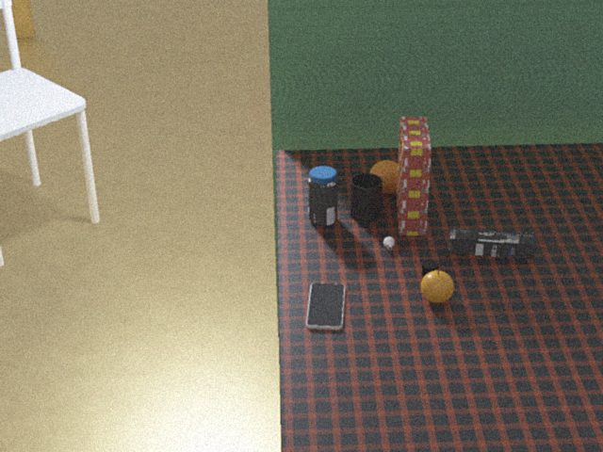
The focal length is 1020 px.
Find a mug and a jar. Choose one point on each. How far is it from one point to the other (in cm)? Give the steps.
Mug: pixel (366, 198), depth ~ 229.3 cm
Jar: pixel (322, 196), depth ~ 227.0 cm
Offset across the image ~ 9.8 cm
Depth offset = 229.3 - 227.0 = 2.3 cm
Total distance = sqrt(offset across the image**2 + depth offset**2) = sqrt(9.8**2 + 2.3**2) = 10.1 cm
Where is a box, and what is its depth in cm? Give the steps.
Location: (492, 243)
Edges: (449, 240), (536, 246)
Size in the image = sqrt((536 - 449)**2 + (246 - 240)**2) = 87 px
Actual size ~ 18.2 cm
Depth = focal length * actual size / size in the image = 1020 * 18.2 / 87 = 213.4 cm
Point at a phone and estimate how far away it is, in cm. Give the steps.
Location: (326, 306)
Edges: (308, 304), (343, 307)
Size in the image = sqrt((343 - 308)**2 + (307 - 304)**2) = 35 px
Actual size ~ 7.0 cm
Depth = focal length * actual size / size in the image = 1020 * 7.0 / 35 = 204.0 cm
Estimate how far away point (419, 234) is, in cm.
227.5
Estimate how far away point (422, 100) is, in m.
2.634
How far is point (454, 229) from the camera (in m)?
2.227
